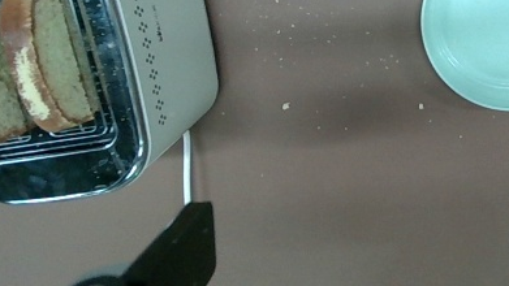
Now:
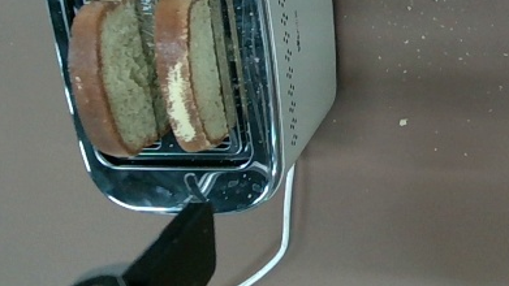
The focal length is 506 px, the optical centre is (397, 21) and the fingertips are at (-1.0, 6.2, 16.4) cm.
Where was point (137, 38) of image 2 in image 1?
out of view
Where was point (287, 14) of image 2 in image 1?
[142, 7]
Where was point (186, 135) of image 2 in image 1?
[41, 114]
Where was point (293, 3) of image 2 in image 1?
out of view
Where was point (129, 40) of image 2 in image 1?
out of view
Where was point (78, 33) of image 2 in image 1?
out of view
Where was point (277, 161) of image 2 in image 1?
[143, 137]
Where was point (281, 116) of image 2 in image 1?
[142, 96]
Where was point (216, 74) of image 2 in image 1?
[74, 62]
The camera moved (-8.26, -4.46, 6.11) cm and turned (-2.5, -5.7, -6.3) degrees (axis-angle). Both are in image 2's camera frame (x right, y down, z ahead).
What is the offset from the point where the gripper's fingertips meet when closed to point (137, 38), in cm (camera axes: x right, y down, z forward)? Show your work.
Match in image 1: out of view, so can't triangulate
Depth by eye ~ 32.6 cm
Right of the camera = (x - centre x) * depth / focal length = (137 - 397) * 32.6 / 506 = -16.8 cm
Down from the camera = (y - centre y) * depth / focal length = (38 - 21) * 32.6 / 506 = 1.1 cm
From the fingertips = (right, down, depth) - fingertips = (-16.8, 1.1, 32.6) - (-1.0, 6.2, 16.4) = (-15.8, -5.1, 16.2) cm
If I closed now, would that point be between the fingertips? no
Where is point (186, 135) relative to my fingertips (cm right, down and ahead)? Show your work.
Match in image 1: (41, 114)
Lens distortion: small
Corrected for the turn = (41, 114) rotated by (2.5, 5.7, 6.3) degrees = (107, 52)
Parallax in y = 52 - 135 = -83 px
Pixels from centre = 52 - 21 = 31 px
Depth = (focal length * move down - pixels from centre * move ahead) / parallax = (506 * (-4.46) - 31 * 6.11) / (-83) = (-2256.76 - 189.41) / (-83) = -2446.17 / (-83) = 29.5 cm
Right of the camera = (x - centre x) * depth / focal length = (186 - 397) * 29.5 / 506 = -12.3 cm
Down from the camera = (y - centre y) * depth / focal length = (135 - 21) * 29.5 / 506 = 6.6 cm
From the fingertips = (right, down, depth) - fingertips = (-12.3, 6.6, 29.5) - (-1.0, 6.2, 16.4) = (-11.3, 0.4, 13.1) cm
If I closed now, would that point be between the fingertips? no
